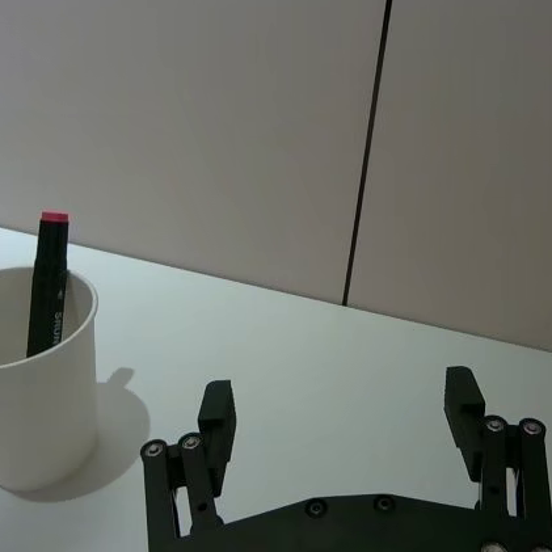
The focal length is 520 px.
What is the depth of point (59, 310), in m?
0.307
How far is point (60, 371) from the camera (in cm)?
26.5
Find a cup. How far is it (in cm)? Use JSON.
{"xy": [8, 395], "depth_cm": 25.4}
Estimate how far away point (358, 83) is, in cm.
39.8
